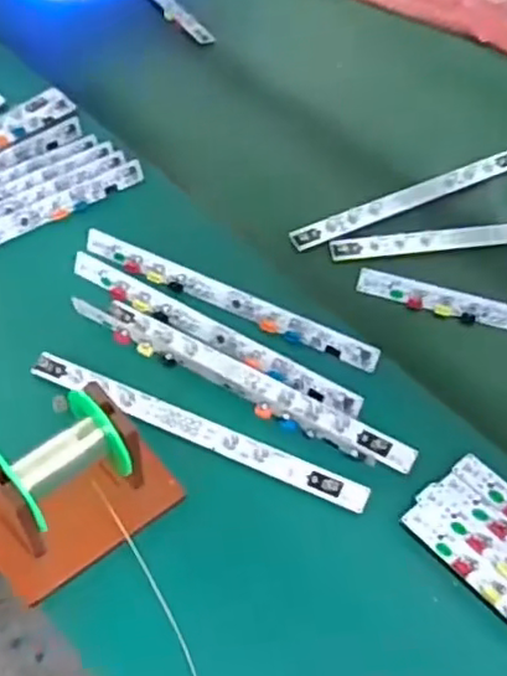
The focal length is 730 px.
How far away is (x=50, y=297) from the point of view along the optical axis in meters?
0.69

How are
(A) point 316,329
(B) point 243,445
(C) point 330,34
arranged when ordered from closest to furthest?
(B) point 243,445 → (A) point 316,329 → (C) point 330,34

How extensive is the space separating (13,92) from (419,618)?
69.4 cm

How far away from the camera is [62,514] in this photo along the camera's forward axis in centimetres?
49.6

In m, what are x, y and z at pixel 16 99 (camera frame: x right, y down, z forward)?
(-0.264, -0.260, 0.824)

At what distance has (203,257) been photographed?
714 mm

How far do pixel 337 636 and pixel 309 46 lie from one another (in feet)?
2.44

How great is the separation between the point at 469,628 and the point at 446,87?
2.088 ft

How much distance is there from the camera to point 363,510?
0.53 m

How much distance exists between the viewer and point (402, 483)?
0.55m

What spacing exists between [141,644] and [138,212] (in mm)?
436

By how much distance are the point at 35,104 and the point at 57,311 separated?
0.880ft

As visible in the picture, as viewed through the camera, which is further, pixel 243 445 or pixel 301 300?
pixel 301 300

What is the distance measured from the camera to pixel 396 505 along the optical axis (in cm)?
53.5

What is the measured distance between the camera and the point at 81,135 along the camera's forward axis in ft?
2.58

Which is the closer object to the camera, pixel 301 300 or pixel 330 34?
pixel 301 300

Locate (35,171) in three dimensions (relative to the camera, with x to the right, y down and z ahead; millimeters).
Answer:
(-221, -164, 740)

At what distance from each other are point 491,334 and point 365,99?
1.199 ft

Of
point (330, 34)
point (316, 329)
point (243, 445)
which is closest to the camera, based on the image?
point (243, 445)

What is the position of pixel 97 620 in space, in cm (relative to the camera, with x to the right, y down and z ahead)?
(-10.5, 19.0, 46.2)

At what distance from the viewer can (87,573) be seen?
47.8cm

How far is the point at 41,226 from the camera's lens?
27.93 inches
